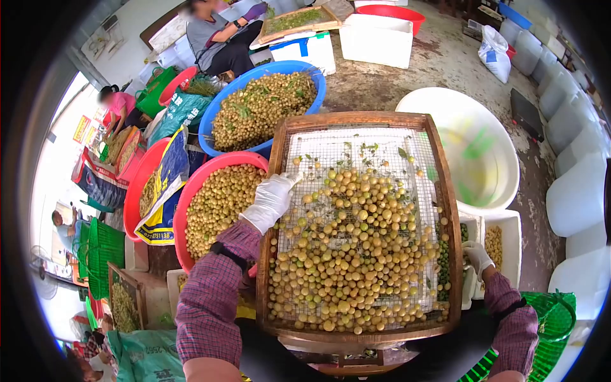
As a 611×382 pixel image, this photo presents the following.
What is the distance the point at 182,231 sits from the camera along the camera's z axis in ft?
1.871

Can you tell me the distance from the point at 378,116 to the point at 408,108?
10.52 inches

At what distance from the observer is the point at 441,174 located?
39.7 centimetres

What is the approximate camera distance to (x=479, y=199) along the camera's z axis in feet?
1.916

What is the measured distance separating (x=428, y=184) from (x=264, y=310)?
470 mm

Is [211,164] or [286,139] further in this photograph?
[211,164]

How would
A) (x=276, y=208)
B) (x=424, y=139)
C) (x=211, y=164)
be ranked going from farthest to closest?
(x=211, y=164) > (x=424, y=139) > (x=276, y=208)

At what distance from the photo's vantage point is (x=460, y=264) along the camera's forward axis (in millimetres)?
316

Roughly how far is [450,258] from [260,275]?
0.411 meters

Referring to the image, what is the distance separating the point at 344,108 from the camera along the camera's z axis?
89.6 centimetres

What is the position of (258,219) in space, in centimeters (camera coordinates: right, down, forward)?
(-11.3, 3.0, 32.8)

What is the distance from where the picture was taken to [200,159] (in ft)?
2.714

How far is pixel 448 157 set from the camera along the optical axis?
665mm

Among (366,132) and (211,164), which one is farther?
(211,164)

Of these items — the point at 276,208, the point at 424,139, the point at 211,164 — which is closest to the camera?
the point at 276,208

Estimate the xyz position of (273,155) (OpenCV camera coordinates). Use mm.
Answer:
(-122, -114, 464)

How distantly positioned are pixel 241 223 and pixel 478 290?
2.125 ft

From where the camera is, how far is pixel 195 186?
61.3 cm

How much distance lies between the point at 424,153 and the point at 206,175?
0.719 metres

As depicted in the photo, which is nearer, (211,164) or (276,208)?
(276,208)

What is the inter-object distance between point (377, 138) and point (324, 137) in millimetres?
139

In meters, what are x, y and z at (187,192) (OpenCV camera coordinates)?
(-0.505, -0.034, 0.597)

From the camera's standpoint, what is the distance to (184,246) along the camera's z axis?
1.834 feet
